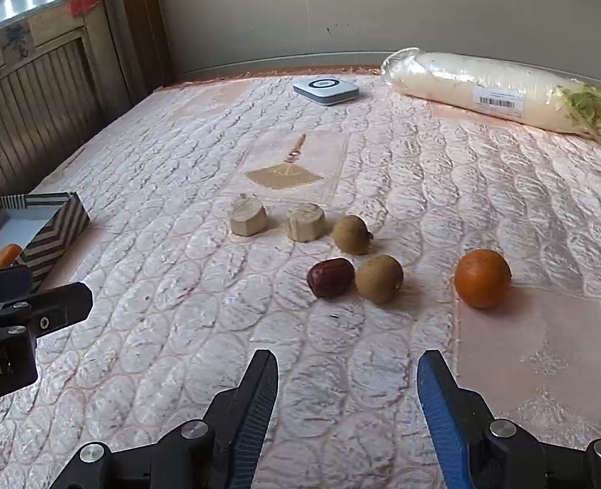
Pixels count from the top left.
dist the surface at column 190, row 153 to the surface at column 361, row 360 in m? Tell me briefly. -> Somewhere around 0.317 m.
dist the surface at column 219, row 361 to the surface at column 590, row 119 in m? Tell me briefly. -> Somewhere around 0.423 m.
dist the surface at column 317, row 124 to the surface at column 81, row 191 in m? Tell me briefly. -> Somewhere around 0.302 m.
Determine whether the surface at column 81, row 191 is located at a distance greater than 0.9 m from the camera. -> No
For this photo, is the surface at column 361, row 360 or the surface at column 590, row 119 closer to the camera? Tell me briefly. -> I'd say the surface at column 361, row 360.
